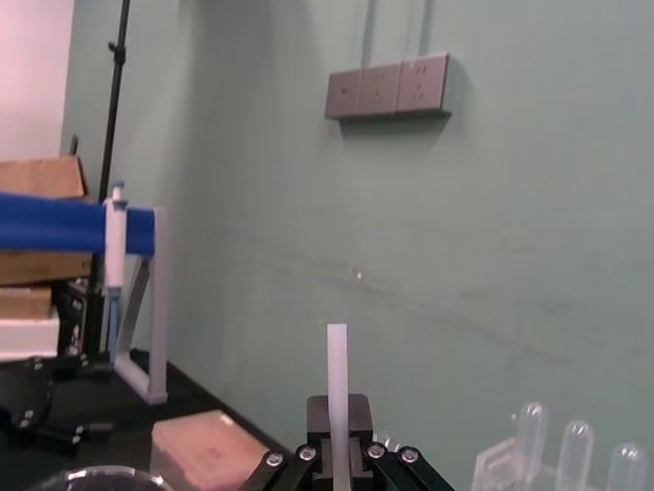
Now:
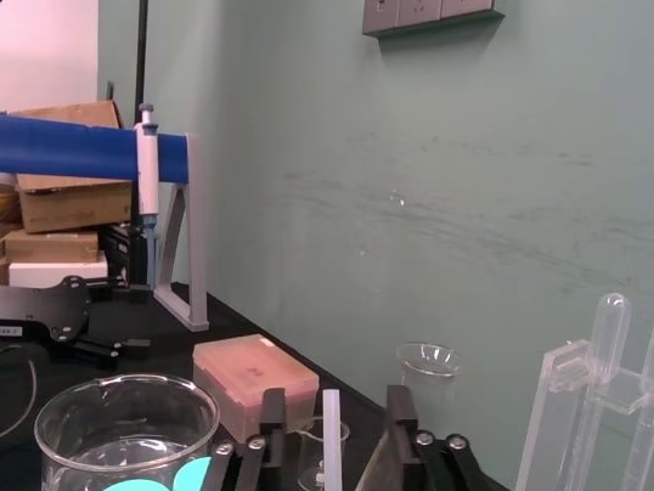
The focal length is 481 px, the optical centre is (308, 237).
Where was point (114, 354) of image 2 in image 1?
[76, 439]
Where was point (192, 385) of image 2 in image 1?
[159, 479]
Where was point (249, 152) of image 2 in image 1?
[213, 217]
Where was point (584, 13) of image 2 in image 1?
[518, 120]
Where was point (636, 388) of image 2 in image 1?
[552, 487]
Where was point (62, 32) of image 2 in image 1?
[29, 85]
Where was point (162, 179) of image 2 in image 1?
[128, 251]
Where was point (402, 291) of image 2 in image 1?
[358, 361]
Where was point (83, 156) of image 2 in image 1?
[52, 229]
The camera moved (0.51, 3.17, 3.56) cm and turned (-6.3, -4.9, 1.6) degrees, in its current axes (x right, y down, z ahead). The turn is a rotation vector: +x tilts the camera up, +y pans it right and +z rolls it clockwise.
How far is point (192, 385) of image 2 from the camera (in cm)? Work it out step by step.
In image 1: (159, 479)
Lens distortion: small
With the camera's turn undone = (159, 479) rotated by (6.3, 4.9, -1.6) degrees = (214, 415)
Parallax in y = 415 - 385 = 30 px
Pixels from centre = 415 - 237 = 178 px
Depth = (focal length * move down - pixels from centre * move ahead) / parallax = (481 * 3.17 - 178 * 3.56) / 30 = (1524.77 - 633.68) / 30 = 891.09 / 30 = 29.7 cm
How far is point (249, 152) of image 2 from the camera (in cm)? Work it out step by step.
In image 1: (213, 217)
Lens distortion: small
With the camera's turn undone = (213, 217) rotated by (6.3, 4.9, -1.6) degrees = (253, 166)
Parallax in y = 166 - 152 = 14 px
Pixels from centre = 166 - 237 = -71 px
Depth = (focal length * move down - pixels from centre * move ahead) / parallax = (481 * 3.17 - (-71) * 3.56) / 14 = (1524.77 - (-252.76)) / 14 = 1777.53 / 14 = 127.0 cm
